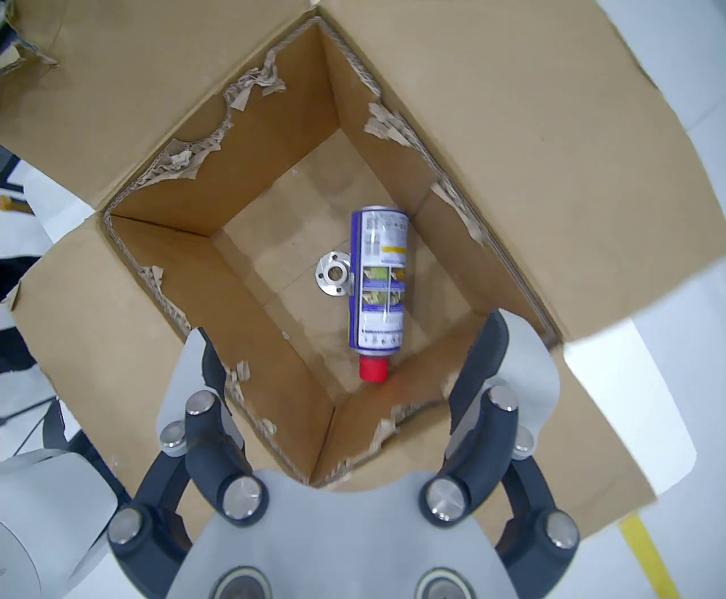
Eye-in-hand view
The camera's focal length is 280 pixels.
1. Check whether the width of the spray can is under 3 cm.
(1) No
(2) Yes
(1)
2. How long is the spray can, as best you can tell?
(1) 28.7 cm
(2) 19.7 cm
(2)
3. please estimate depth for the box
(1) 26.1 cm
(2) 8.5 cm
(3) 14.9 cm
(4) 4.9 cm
(1)
